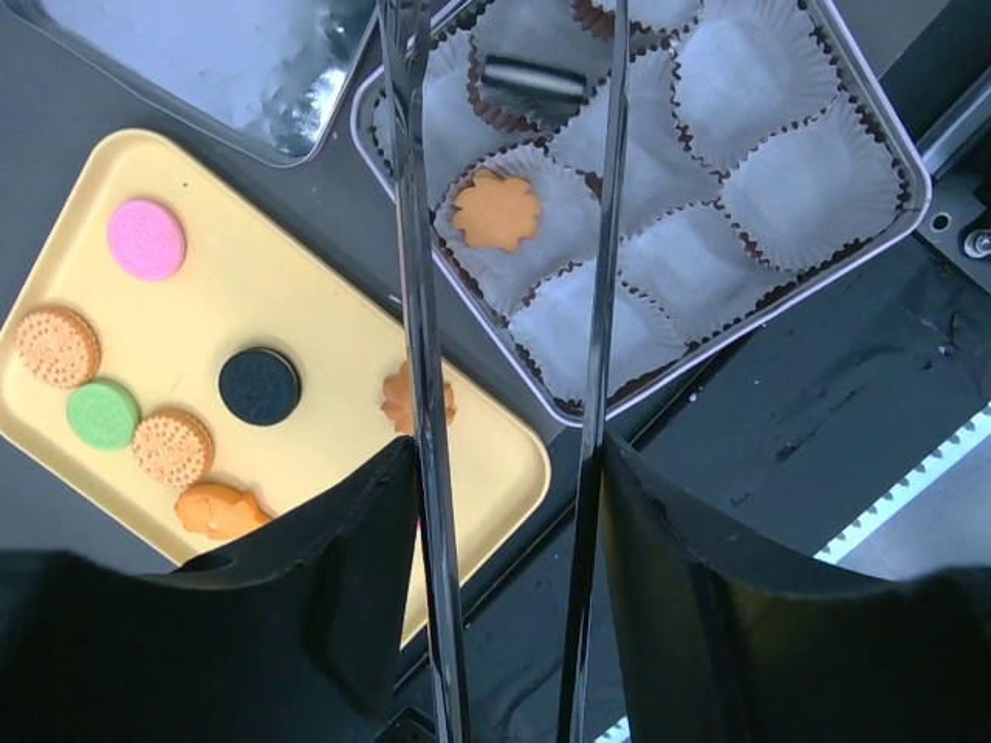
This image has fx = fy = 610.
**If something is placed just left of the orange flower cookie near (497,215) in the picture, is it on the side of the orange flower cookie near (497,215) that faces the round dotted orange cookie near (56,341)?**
yes

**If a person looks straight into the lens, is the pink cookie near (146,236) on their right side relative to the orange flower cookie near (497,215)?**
yes

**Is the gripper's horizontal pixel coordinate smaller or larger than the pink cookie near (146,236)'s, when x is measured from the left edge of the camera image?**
larger

